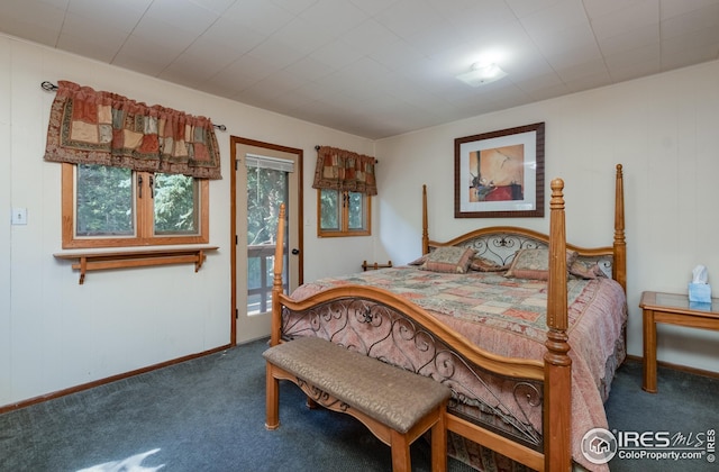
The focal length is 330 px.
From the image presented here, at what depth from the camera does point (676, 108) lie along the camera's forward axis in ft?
8.96

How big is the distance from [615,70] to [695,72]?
1.96 feet

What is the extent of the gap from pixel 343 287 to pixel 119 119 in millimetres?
2245

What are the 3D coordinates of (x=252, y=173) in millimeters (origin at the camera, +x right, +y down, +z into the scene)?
(-1162, -675, 3564)

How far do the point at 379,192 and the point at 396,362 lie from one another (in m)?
3.37

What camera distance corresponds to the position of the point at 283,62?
2582 mm

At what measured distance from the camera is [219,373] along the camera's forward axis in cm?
277

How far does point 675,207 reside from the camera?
8.98 feet

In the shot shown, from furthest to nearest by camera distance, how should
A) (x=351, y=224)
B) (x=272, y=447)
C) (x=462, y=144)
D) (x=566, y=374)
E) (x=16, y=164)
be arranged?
(x=351, y=224)
(x=462, y=144)
(x=16, y=164)
(x=272, y=447)
(x=566, y=374)

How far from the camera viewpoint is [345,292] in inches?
79.7

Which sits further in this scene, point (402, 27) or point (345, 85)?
point (345, 85)

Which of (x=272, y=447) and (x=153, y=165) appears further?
(x=153, y=165)

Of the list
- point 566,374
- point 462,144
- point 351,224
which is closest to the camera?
point 566,374

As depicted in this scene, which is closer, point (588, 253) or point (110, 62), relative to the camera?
point (110, 62)

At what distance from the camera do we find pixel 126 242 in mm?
2691

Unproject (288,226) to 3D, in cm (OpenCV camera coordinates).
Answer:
(-84, -11, 388)

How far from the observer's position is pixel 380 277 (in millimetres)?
3059

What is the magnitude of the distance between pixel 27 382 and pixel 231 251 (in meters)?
1.71

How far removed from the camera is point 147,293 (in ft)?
9.25

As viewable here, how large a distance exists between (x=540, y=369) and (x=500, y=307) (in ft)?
2.14

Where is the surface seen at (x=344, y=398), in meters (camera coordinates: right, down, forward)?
(-0.07, 0.75, 1.52)

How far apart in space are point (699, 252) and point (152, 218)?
4.53m

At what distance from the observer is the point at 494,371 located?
1378 mm
